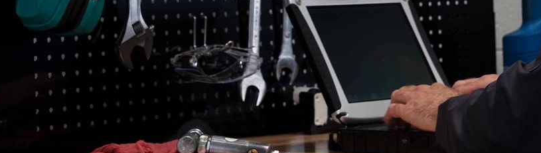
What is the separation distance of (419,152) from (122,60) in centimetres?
53

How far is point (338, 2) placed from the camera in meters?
1.69

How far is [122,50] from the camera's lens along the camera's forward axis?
1.62m

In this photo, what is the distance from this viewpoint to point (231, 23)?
178 cm

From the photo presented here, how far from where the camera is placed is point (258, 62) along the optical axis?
175 centimetres

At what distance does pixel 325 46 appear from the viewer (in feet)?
5.31

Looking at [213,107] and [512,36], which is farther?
[512,36]

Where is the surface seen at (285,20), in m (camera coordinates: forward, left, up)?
(1.85, -0.03, 0.11)

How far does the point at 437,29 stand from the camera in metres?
2.08

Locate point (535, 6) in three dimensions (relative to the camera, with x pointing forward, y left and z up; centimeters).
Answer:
(214, -58, 15)

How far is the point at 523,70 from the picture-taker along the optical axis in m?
1.14

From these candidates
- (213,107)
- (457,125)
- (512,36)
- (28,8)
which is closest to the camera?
(457,125)

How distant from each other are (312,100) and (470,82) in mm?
344

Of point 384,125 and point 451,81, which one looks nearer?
point 384,125

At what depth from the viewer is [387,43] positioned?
1.70 metres

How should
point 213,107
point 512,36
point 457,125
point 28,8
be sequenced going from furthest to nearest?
point 512,36
point 213,107
point 28,8
point 457,125

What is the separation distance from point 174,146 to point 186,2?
0.42 metres

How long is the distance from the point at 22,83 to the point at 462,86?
0.69m

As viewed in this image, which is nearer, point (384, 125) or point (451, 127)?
point (451, 127)

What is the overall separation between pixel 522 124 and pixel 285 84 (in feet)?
2.57

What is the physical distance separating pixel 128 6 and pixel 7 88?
25 centimetres

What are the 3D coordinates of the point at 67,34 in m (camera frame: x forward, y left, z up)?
(1.54, 0.31, 0.06)

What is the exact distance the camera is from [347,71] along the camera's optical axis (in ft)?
5.33
